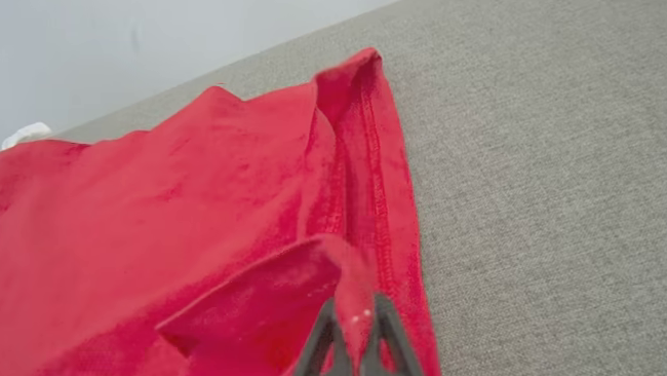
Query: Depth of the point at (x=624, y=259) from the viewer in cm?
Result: about 15.6 cm
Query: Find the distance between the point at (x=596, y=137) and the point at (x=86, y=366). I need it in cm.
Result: about 21.4 cm
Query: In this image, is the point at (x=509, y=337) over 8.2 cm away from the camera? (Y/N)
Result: Y
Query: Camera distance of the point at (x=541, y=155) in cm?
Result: about 20.1 cm
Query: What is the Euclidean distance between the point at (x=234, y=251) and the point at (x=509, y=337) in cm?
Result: about 10.5 cm
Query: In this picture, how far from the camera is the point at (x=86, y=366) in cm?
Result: about 18.0 cm
